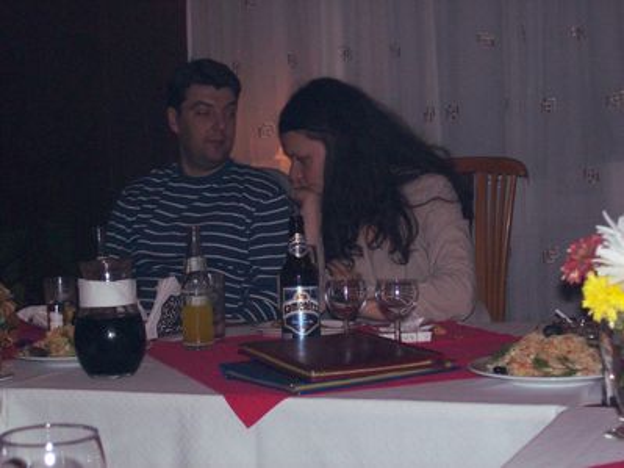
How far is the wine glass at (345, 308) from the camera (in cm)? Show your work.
Edge pixels: (345, 278), (345, 331)
Physical size ~ 9.9 cm
Apparent size = 331 - 278 = 53 px
Focal length ~ 1260 px
Distance from the camera = focal length * physical size / apparent size = 1260 * 9.9 / 53 = 235.4 cm
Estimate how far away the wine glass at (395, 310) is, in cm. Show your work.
Edge pixels: (398, 279), (398, 341)
Physical size ~ 11.3 cm
Apparent size = 341 - 279 = 62 px
Distance from the camera = focal length * physical size / apparent size = 1260 * 11.3 / 62 = 229.6 cm
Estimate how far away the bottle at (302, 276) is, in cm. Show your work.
Edge pixels: (295, 215), (302, 338)
Physical size ~ 22.4 cm
Apparent size = sqrt((302 - 295)**2 + (338 - 215)**2) = 123 px
Distance from the camera = focal length * physical size / apparent size = 1260 * 22.4 / 123 = 229.5 cm
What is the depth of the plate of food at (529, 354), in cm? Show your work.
Edge pixels: (469, 363), (601, 363)
Physical size ~ 21.6 cm
Apparent size = 601 - 469 = 132 px
Distance from the camera = focal length * physical size / apparent size = 1260 * 21.6 / 132 = 206.2 cm
